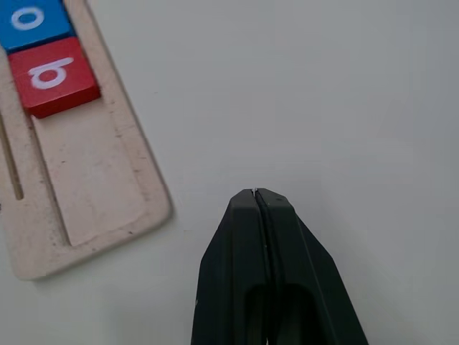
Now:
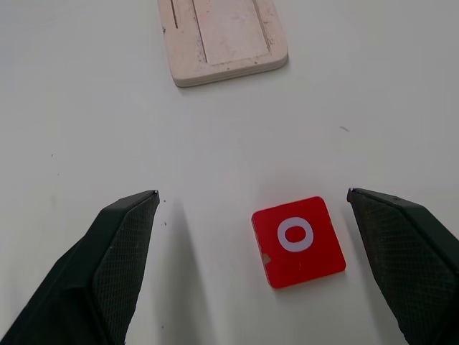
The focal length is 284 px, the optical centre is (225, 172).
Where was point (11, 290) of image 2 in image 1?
out of view
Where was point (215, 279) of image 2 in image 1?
out of view
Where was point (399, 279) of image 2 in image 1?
on the gripper
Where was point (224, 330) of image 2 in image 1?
out of view
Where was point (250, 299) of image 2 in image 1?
out of view
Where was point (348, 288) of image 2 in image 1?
out of view
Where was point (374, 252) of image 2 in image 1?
on the gripper
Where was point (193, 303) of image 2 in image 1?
out of view
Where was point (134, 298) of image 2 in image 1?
on the gripper
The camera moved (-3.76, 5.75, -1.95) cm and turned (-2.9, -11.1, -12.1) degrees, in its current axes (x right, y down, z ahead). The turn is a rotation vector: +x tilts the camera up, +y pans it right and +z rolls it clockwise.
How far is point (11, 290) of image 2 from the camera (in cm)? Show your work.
In image 1: out of view, so can't triangulate
Depth by eye ≈ 12.9 cm
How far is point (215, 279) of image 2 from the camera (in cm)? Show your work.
In image 1: out of view, so can't triangulate
Depth by eye ≈ 12.6 cm
